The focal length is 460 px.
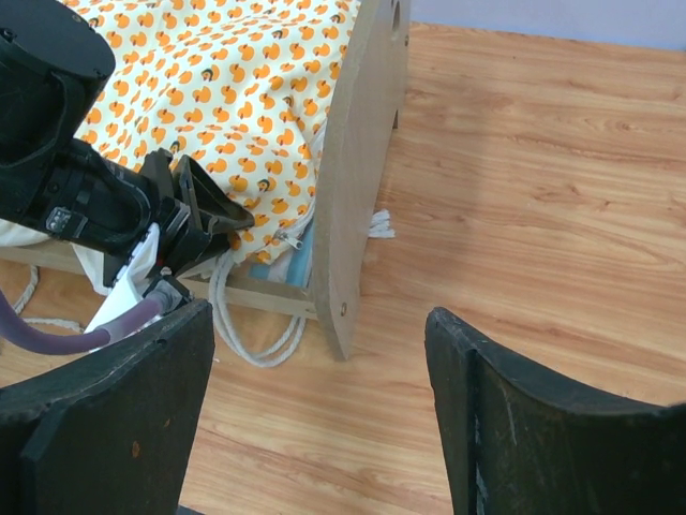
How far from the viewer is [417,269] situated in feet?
1.695

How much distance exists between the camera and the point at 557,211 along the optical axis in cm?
53.7

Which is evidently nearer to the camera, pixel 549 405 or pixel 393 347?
pixel 549 405

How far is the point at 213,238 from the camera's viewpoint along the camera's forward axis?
1.178 ft

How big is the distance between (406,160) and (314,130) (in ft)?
0.617

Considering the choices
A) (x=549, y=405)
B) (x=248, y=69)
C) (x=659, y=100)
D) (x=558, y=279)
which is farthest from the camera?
(x=659, y=100)

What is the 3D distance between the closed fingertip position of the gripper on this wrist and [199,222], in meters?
0.173

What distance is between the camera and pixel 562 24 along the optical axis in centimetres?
65.0

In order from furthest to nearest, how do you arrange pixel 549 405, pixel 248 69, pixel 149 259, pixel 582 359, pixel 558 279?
pixel 558 279, pixel 582 359, pixel 248 69, pixel 149 259, pixel 549 405

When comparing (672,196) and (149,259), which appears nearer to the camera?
(149,259)

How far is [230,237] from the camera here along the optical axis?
1.257 feet

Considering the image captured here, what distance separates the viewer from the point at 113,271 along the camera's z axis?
28.7cm

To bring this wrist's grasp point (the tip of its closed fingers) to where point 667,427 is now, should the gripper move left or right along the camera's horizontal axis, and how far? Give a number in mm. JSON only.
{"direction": "right", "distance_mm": 39}

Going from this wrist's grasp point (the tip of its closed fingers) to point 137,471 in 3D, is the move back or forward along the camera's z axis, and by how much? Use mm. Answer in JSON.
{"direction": "back", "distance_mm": 56}

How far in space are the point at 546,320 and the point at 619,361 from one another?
0.250ft

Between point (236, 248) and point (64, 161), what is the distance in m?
0.159

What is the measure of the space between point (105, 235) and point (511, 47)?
62.0 centimetres

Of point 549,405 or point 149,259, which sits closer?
point 549,405

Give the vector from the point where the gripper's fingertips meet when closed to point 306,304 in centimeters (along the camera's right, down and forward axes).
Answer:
(-2.3, 2.2, 23.6)

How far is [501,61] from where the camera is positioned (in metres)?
0.651

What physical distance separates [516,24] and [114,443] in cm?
75.5

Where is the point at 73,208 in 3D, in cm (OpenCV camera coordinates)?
(-15.5, -2.8, 26.0)

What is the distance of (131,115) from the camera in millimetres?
437

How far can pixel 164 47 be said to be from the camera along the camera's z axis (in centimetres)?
45.8

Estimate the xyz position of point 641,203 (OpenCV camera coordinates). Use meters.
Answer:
(0.345, -0.063, 0.533)

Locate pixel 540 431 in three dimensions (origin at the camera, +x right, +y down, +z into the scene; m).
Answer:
(0.027, 0.024, 0.064)

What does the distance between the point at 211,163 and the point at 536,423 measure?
1.161 ft
